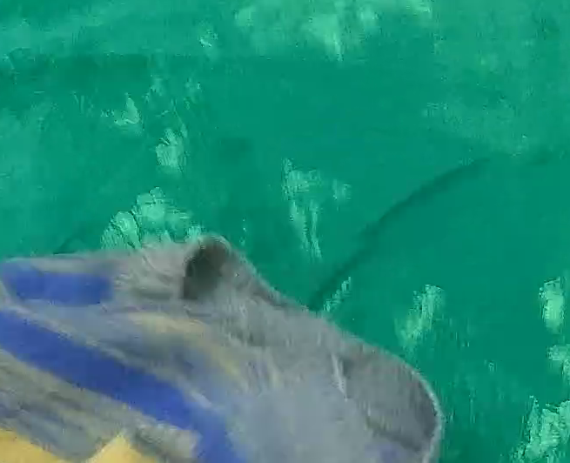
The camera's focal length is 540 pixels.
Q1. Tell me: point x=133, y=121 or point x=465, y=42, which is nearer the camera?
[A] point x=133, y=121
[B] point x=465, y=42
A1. [A] point x=133, y=121

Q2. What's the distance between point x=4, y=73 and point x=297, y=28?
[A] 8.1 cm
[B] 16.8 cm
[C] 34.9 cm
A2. [B] 16.8 cm

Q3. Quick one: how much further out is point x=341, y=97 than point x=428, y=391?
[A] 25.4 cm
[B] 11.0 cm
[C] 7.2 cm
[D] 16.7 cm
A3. [B] 11.0 cm

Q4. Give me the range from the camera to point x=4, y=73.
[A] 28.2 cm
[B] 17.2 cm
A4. [A] 28.2 cm

